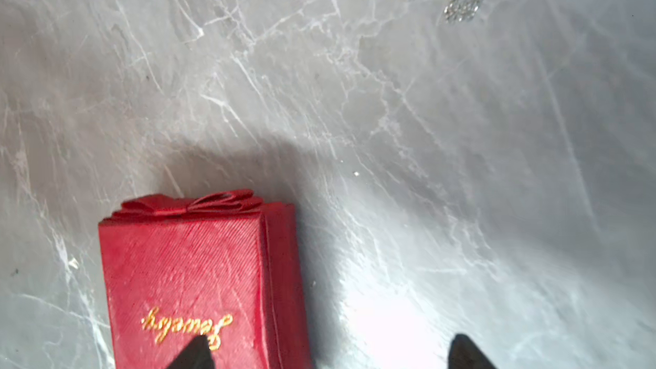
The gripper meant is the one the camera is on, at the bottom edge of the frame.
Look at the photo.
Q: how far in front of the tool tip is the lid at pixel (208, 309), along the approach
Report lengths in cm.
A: The forward distance from the fingertips along the approach axis to the lid at pixel (208, 309) is 3.6 cm.
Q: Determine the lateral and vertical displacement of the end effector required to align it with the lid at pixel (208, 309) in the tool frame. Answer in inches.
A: Aligning the claw with the lid at pixel (208, 309) in the gripper frame takes 1.9 in left and 1.0 in down.
